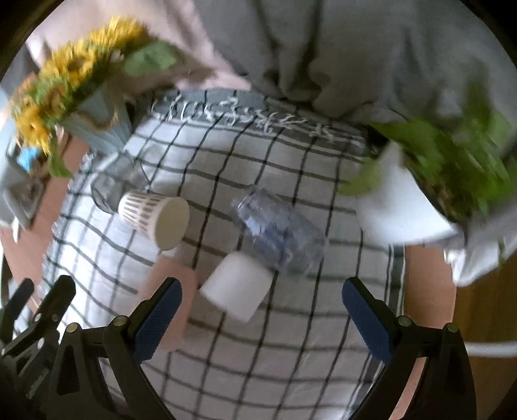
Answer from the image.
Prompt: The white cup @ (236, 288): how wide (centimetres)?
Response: 6.2 cm

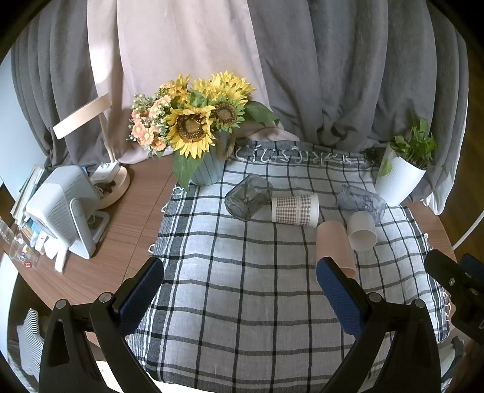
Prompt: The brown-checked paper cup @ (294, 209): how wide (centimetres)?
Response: 5.8 cm

